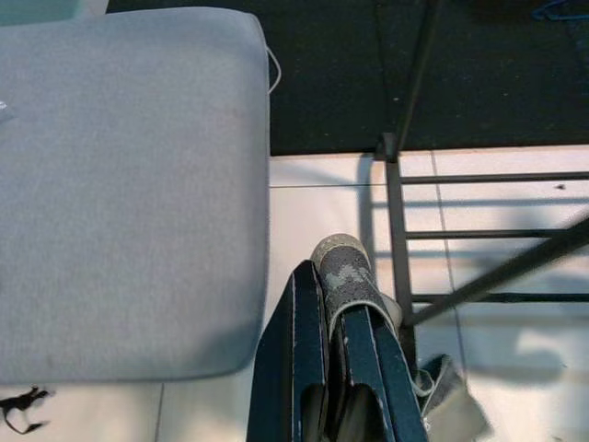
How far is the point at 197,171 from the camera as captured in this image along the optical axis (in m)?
0.447

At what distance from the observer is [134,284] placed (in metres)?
0.396

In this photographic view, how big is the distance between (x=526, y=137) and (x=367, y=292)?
936mm

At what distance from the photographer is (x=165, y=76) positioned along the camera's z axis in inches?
20.30

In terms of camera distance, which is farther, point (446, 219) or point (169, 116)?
point (446, 219)

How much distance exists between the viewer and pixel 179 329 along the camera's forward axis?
1.237 feet

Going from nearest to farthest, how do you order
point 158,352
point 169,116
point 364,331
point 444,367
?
point 364,331 < point 158,352 < point 169,116 < point 444,367

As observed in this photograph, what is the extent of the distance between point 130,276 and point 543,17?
117.9cm

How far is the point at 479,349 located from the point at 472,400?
0.281 feet

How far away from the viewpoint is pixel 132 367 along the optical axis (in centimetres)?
37.4

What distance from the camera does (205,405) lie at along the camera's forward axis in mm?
675

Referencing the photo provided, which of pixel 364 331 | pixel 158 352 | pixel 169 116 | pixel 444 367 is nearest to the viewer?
pixel 364 331

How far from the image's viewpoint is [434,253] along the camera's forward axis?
2.424 ft

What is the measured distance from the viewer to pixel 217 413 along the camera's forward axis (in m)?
0.668

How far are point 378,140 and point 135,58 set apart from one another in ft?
1.784

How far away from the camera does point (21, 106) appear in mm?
514

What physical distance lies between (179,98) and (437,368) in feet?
1.976

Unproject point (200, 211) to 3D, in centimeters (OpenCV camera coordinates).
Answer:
(-11.1, -0.8, 42.5)

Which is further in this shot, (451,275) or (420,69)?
(451,275)

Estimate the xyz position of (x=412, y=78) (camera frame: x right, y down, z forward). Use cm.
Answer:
(17.6, -21.3, 57.1)

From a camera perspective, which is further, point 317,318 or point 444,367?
point 444,367

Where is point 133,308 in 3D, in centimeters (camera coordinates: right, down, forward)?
(-17.0, 9.3, 38.7)

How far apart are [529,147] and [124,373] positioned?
89.8 cm
